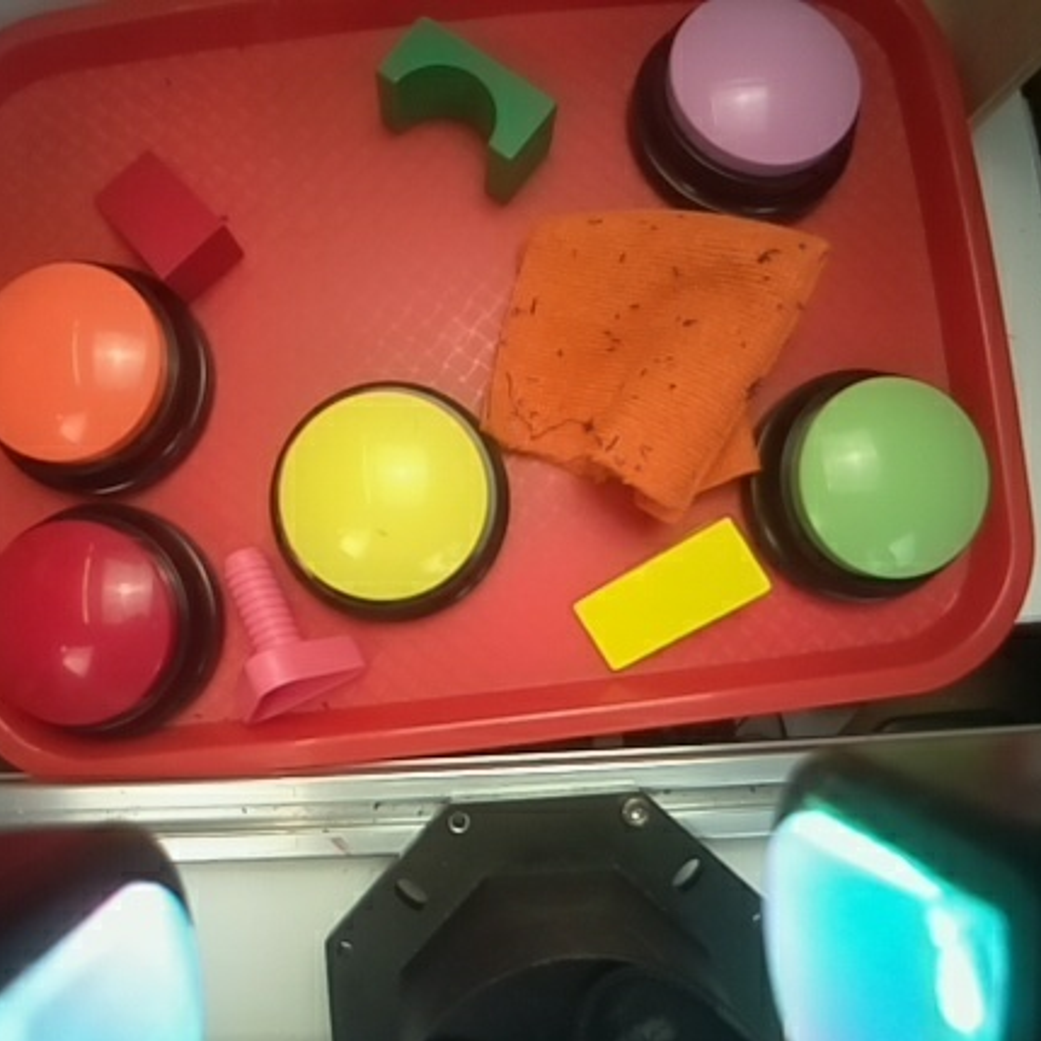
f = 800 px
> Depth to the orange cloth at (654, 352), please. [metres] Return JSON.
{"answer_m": 0.272}
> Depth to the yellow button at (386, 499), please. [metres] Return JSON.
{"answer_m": 0.271}
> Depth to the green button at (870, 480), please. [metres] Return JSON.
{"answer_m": 0.272}
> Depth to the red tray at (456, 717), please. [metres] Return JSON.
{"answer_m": 0.290}
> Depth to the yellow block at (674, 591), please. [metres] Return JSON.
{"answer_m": 0.289}
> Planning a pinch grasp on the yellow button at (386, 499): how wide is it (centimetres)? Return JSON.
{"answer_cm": 8.2}
